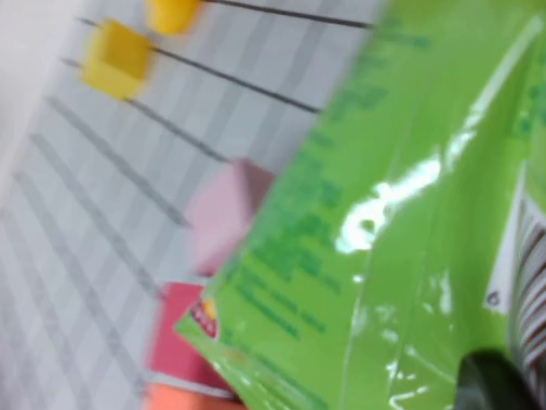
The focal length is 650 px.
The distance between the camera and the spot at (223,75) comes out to 13 inches.
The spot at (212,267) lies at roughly 9 inches from the camera.
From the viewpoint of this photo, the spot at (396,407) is 5 inches away.
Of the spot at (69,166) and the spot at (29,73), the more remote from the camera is the spot at (29,73).
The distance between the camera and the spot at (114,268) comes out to 15 inches.
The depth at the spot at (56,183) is 20 inches.
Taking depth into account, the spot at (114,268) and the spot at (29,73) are 17 inches apart.
